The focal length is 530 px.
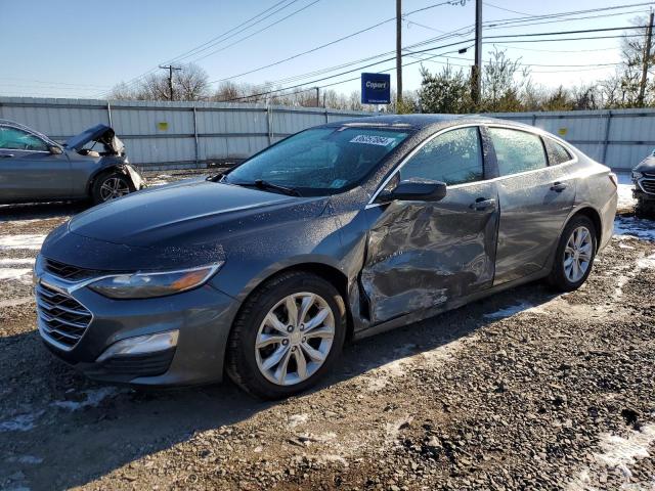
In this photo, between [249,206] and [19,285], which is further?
[19,285]

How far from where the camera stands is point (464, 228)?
377cm

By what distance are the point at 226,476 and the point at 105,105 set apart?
15.9 meters

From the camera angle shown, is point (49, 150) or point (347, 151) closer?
point (347, 151)

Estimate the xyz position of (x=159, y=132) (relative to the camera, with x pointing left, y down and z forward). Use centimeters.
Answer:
(549, -369, 1731)

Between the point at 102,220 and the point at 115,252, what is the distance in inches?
21.5

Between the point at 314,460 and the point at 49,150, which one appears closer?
the point at 314,460

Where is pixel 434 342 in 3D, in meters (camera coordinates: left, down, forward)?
(-0.78, 0.71, 3.89)

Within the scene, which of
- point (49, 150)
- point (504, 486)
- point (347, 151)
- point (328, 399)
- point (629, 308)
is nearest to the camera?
point (504, 486)

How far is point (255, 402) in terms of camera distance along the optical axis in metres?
3.05

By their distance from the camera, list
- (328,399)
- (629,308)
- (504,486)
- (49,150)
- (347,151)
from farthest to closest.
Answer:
(49,150), (629,308), (347,151), (328,399), (504,486)

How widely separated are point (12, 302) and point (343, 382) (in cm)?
316

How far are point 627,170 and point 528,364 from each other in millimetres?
16320

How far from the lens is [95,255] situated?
274 centimetres

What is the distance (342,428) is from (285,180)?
67.4 inches

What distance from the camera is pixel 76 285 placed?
268cm

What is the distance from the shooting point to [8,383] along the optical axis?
10.5ft

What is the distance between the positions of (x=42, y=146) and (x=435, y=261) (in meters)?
7.94

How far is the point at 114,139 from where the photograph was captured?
962 cm

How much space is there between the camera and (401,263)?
3.42 m

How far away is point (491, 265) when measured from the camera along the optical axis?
4039mm

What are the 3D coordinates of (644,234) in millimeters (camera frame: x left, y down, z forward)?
(-4499, -153, 7539)

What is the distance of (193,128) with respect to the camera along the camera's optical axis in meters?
18.1
